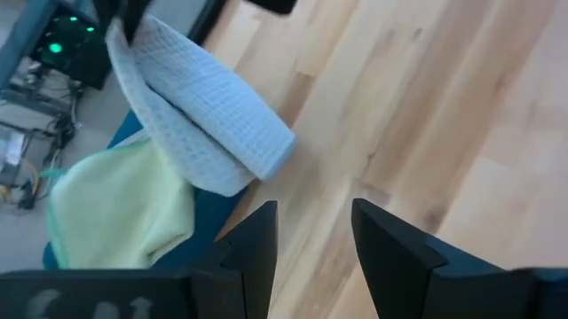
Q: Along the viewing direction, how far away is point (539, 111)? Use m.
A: 0.22 meters
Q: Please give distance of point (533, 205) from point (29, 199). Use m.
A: 3.16 meters
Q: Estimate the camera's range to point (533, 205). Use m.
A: 0.20 meters
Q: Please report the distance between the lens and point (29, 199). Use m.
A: 2.35 meters
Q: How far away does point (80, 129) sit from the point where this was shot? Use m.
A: 2.31 meters
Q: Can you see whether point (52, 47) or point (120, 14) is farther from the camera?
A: point (52, 47)
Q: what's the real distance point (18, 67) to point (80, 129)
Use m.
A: 0.58 meters
